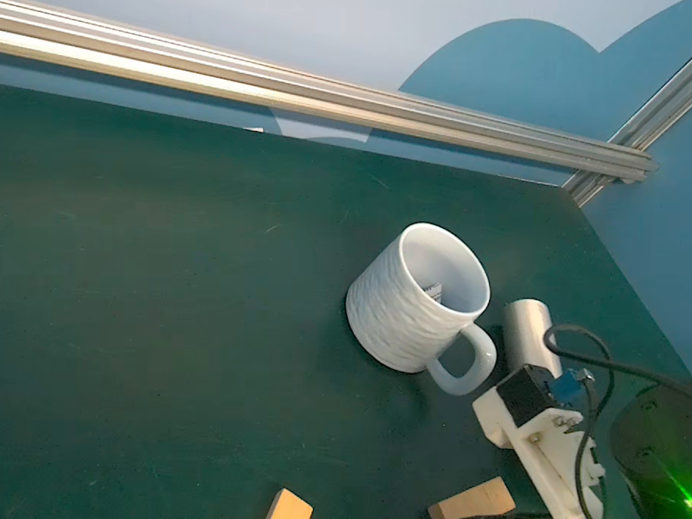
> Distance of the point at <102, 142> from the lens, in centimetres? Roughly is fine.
Estimated at 44 cm.
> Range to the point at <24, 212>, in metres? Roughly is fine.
Estimated at 0.36 m.
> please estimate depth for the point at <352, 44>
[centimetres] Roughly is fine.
55 cm or so.
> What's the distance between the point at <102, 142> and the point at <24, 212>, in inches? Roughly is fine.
About 4 in.
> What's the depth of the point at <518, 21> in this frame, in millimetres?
I'd say 602 mm.
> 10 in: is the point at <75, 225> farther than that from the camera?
Yep
